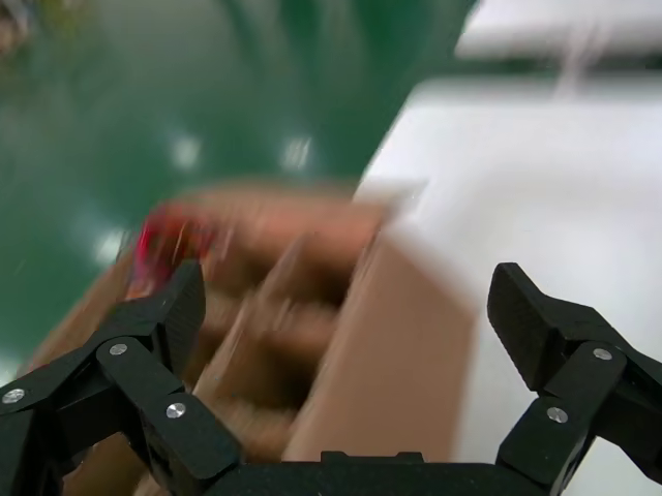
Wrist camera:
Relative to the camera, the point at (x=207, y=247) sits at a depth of 0.441 metres.
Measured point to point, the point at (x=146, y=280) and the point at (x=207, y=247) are 0.069 metres apart.
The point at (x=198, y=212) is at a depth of 0.454 metres.
